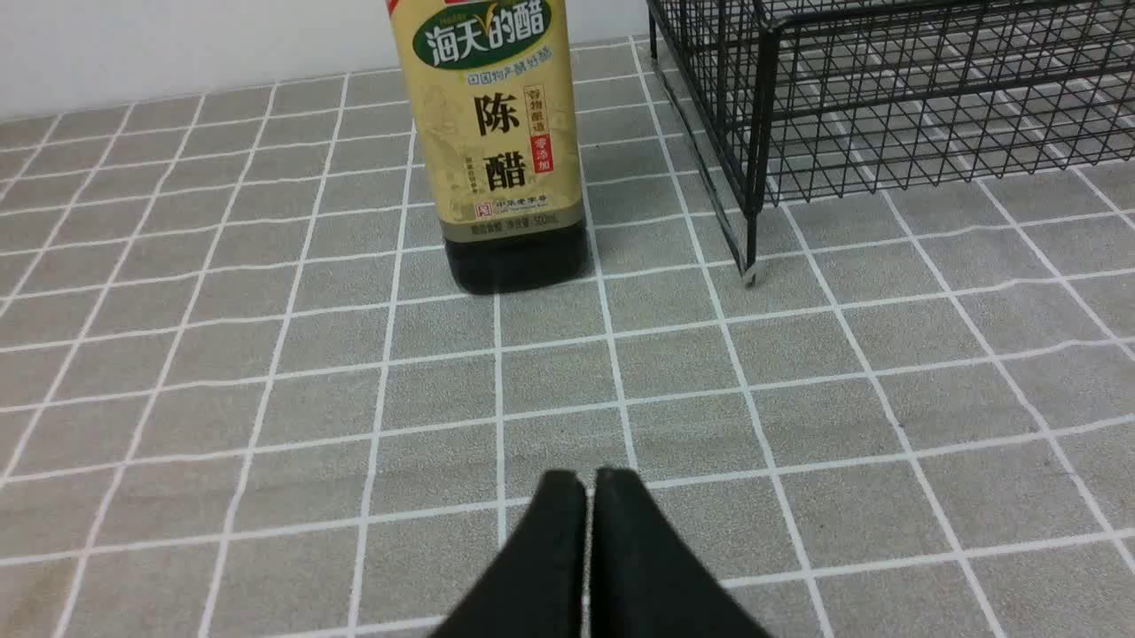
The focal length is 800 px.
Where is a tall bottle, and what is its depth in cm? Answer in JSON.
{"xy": [482, 47], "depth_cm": 29.3}
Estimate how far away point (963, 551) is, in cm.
25.5
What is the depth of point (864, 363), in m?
0.317
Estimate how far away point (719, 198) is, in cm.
40.6
